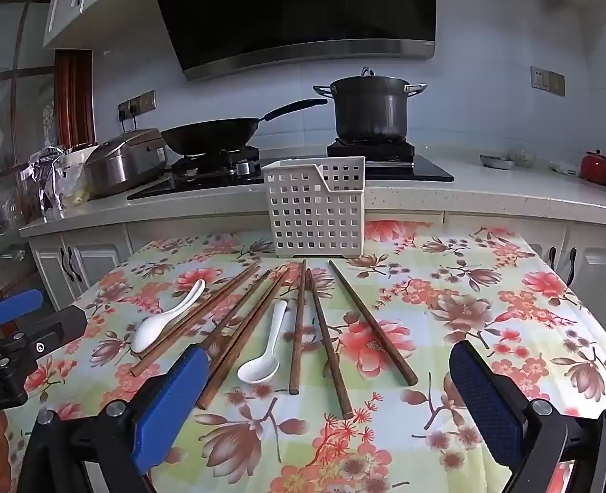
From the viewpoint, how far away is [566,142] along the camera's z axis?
2.498ft

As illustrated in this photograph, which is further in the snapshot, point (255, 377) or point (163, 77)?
point (163, 77)

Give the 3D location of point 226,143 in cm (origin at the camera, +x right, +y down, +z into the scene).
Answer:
(-21.3, -28.4, 75.5)

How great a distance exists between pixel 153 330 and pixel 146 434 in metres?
0.278

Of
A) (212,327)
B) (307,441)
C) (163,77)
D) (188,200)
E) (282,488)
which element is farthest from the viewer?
(163,77)

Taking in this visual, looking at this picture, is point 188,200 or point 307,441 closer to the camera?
point 307,441

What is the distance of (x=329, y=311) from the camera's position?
1.077 feet

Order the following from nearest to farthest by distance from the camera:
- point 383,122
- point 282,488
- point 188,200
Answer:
1. point 282,488
2. point 188,200
3. point 383,122

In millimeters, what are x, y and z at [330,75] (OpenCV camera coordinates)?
(86, -617, 925)

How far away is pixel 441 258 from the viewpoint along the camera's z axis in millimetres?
417

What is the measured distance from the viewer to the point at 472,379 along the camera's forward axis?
8.0 cm

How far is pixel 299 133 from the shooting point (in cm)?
103.5

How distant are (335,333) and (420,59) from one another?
1000 millimetres

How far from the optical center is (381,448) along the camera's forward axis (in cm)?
16.4

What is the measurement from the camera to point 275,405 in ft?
0.695

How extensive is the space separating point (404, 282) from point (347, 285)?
0.254 ft

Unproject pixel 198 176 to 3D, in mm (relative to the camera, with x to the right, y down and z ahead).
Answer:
(-297, -198, 777)

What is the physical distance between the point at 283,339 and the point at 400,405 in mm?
136

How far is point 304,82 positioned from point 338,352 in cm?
98.3

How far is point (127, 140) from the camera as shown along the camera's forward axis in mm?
850

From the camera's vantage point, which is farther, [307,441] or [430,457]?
[307,441]

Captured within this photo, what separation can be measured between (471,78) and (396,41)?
12.44 inches

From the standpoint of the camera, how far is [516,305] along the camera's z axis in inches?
11.06
